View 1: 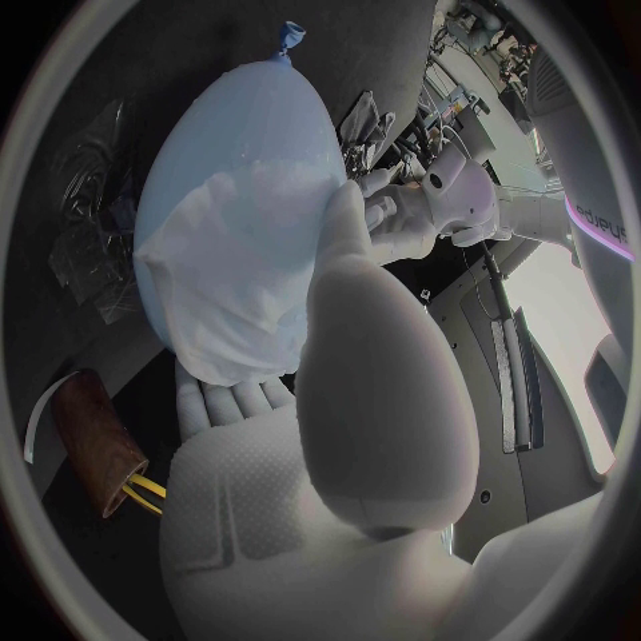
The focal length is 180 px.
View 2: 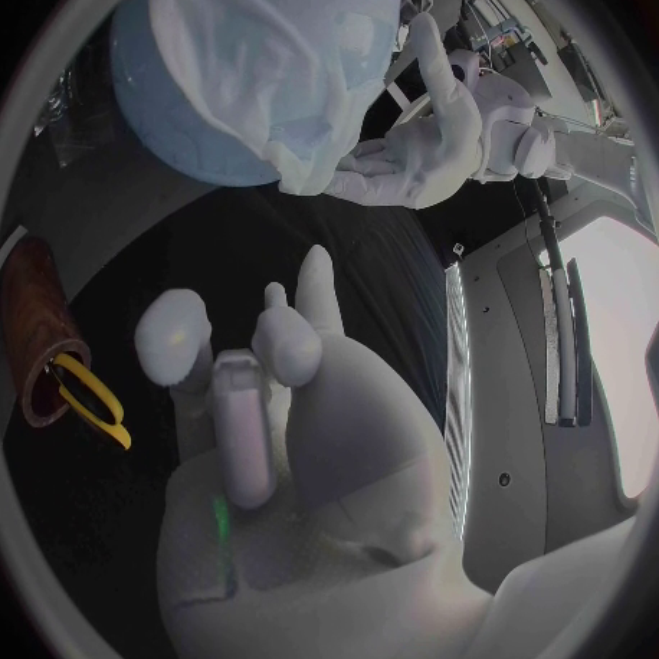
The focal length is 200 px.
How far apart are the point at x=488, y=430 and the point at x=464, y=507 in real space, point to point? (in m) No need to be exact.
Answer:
The point at x=464, y=507 lies at a distance from the point at x=488, y=430 of about 0.4 meters.
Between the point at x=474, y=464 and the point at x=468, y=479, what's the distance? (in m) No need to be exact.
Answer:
From the point at x=474, y=464 to the point at x=468, y=479 it is 0.1 meters.
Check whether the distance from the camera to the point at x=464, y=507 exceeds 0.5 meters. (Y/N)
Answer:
Y
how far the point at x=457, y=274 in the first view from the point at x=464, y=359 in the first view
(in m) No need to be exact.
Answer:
The straight-line distance between the point at x=457, y=274 in the first view and the point at x=464, y=359 in the first view is 1.5 meters.
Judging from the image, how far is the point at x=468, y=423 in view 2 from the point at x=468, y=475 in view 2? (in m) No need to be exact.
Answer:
As the crow flies, the point at x=468, y=423 in view 2 to the point at x=468, y=475 in view 2 is 0.3 meters.
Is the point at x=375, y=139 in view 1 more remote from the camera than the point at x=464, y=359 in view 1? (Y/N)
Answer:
N
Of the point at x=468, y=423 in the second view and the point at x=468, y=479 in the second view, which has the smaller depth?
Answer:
The nearer to the camera, of the point at x=468, y=423 in the second view and the point at x=468, y=479 in the second view, is the point at x=468, y=479 in the second view.
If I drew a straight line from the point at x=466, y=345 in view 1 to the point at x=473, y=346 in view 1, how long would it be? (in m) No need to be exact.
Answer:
The point at x=466, y=345 in view 1 and the point at x=473, y=346 in view 1 are 0.1 meters apart.
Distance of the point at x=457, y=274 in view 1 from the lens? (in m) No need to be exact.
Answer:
The distance from the camera to the point at x=457, y=274 in view 1 is 2.4 meters.
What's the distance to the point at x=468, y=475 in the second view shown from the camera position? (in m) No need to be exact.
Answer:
From the lens, the point at x=468, y=475 in the second view shown is about 0.9 meters away.
